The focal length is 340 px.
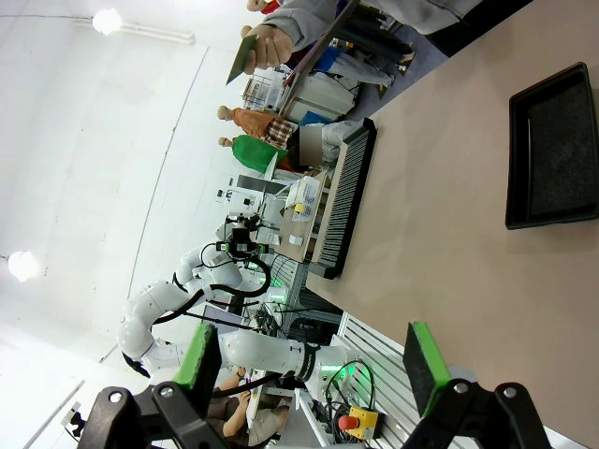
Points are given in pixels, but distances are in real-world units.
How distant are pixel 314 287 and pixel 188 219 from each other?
4692mm

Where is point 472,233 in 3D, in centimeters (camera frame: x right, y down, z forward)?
(25.4, 0.1, 45.9)

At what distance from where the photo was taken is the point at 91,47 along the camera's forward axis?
15.142ft

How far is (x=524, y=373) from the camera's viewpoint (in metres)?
0.29

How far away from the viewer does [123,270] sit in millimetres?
5074

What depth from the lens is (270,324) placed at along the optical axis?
2.28 metres

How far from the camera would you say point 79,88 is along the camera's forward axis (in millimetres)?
4610

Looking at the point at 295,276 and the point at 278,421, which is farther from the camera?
the point at 278,421

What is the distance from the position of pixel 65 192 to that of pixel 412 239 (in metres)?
5.83

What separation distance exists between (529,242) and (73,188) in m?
6.02

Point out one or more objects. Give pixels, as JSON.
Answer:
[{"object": "PCB", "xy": [245, 49]}]

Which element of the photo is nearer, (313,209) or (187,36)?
(313,209)

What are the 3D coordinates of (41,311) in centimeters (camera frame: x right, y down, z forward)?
(-450.9, 135.5, 447.6)

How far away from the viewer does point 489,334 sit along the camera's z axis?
1.208ft

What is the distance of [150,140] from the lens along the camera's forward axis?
5142 millimetres

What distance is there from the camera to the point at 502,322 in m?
0.35

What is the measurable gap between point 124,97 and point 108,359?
4319mm

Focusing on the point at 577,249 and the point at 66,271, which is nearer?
the point at 577,249
